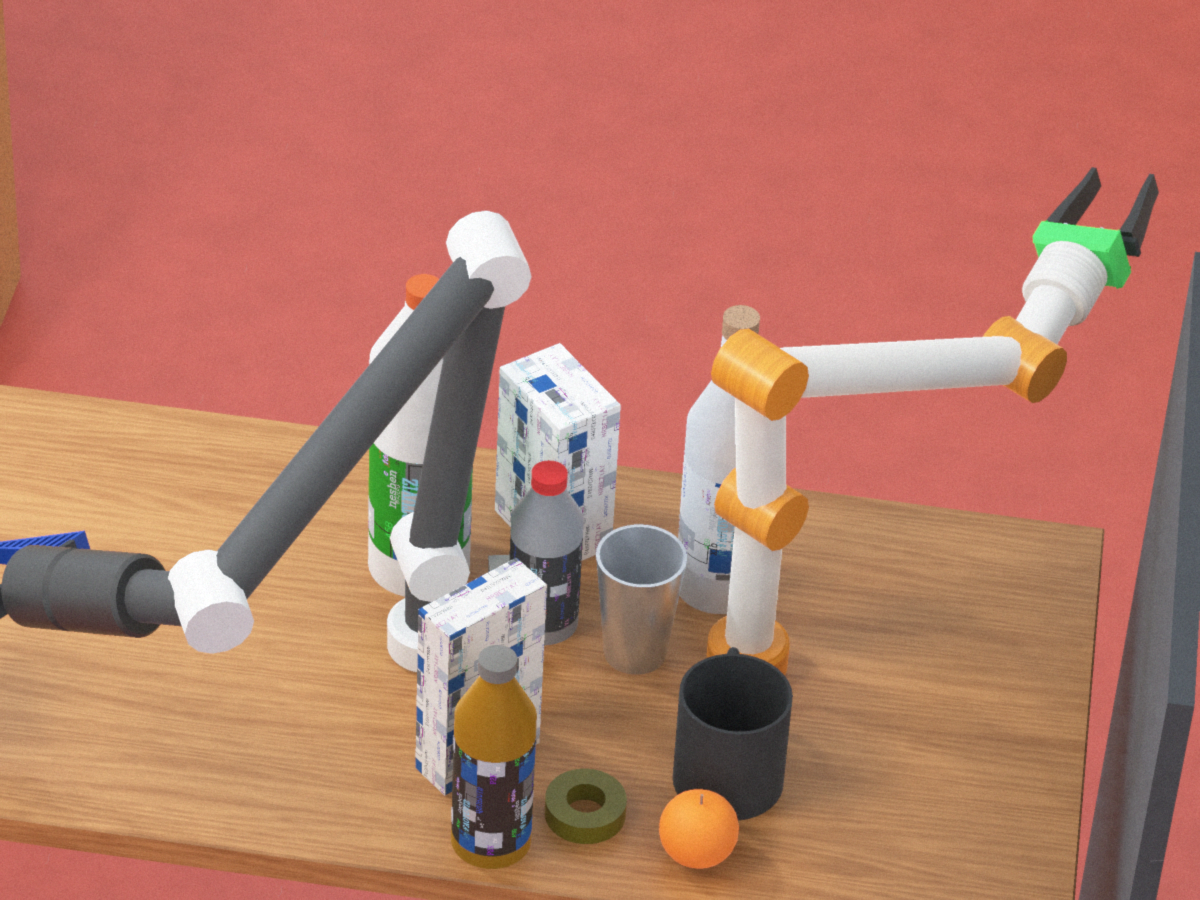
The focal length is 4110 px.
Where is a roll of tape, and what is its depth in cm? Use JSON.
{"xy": [584, 822], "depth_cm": 331.4}
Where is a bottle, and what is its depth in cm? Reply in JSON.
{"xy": [551, 545], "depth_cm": 341.3}
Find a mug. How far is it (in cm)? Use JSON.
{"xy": [733, 731], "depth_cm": 328.2}
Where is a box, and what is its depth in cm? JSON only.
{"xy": [458, 647], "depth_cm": 325.0}
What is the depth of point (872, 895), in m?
3.29
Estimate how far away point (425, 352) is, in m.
3.15
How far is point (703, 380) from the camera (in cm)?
500.1
